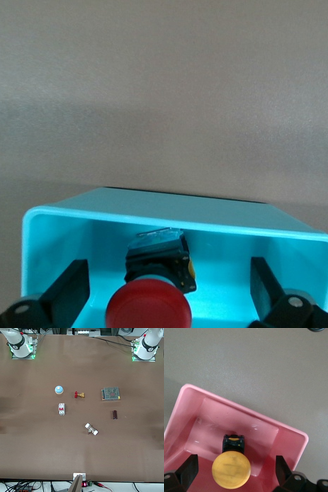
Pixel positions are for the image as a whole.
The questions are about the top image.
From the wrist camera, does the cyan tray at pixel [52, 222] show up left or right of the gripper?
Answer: The answer is left.
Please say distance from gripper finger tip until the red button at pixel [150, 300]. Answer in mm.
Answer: It measures 51mm.
